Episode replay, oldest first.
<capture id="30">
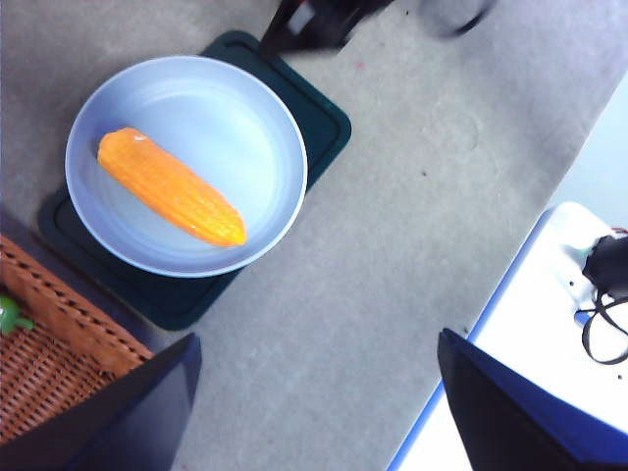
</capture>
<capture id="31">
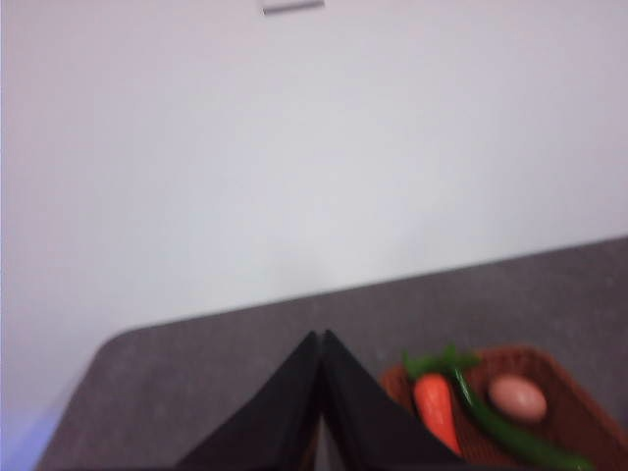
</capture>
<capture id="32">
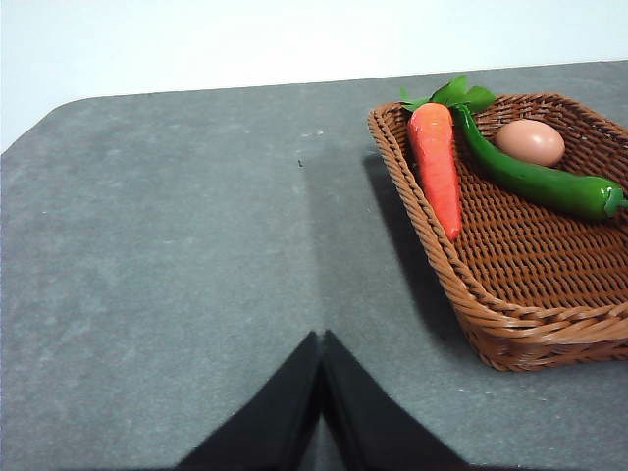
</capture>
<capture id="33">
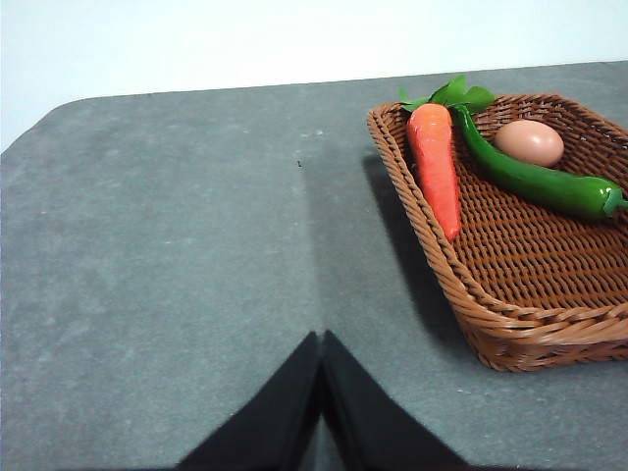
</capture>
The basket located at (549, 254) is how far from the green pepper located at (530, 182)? Roughly 74mm
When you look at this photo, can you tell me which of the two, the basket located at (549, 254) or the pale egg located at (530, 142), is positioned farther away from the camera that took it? The pale egg
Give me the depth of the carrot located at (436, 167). Roughly 356mm
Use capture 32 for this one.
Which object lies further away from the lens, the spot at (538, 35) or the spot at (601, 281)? The spot at (538, 35)
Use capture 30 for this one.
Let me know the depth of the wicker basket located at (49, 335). Roughly 358mm
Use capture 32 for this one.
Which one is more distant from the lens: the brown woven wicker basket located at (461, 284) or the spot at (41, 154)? The spot at (41, 154)
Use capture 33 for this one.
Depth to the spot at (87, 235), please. Roughly 378mm
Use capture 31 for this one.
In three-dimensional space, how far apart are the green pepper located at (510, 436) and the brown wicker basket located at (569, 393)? Roughly 76mm
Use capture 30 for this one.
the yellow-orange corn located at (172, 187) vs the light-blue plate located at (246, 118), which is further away The light-blue plate
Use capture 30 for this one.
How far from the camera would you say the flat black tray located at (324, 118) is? Roughly 457mm
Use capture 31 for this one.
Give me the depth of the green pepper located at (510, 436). Roughly 444mm
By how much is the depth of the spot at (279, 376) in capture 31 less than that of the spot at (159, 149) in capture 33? 424mm
